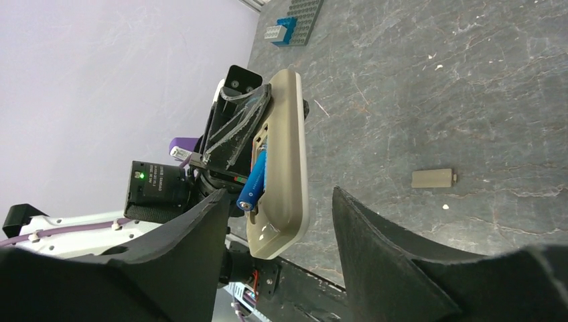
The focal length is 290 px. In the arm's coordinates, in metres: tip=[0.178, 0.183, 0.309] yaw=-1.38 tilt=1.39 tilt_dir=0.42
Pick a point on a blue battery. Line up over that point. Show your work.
Blue battery: at (251, 192)
Spot straight below the gripper: (281, 195)
Offset right in the picture: about -0.023 m
Offset up in the picture: about 0.006 m
Picture right, in the arm's axes = (cos(yaw), sin(yaw)) = (cos(-1.38), sin(-1.38)) = (0.190, -0.982)
Picture up, in the arm's axes = (-sin(yaw), cos(yaw)) = (0.982, 0.190)
Move = offset right * picture right + offset up * picture up = -0.023 * (0.190, -0.982) + 0.006 * (0.982, 0.190) = (0.002, 0.024) m
Target = tip + move = (0.178, 0.183) + (0.002, 0.024) = (0.180, 0.207) m
Distance to move = sqrt(0.002^2 + 0.024^2) = 0.024 m
Lined up already (within 0.02 m)? 0.024 >= 0.02, so no
